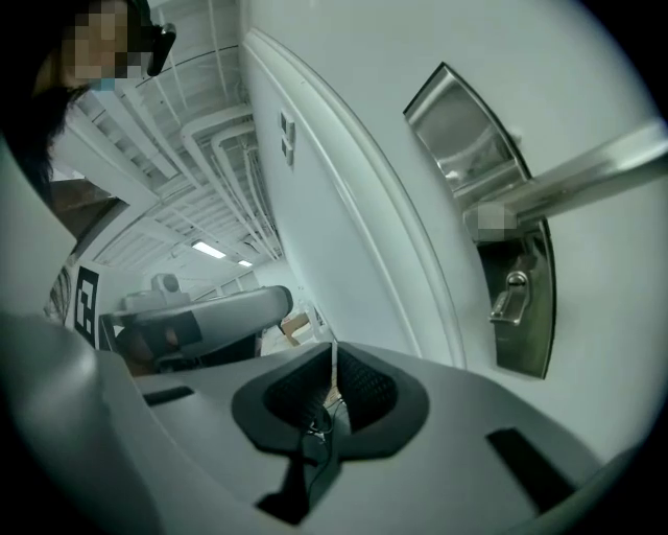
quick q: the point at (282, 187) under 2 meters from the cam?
yes

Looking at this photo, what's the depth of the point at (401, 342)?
0.375 meters

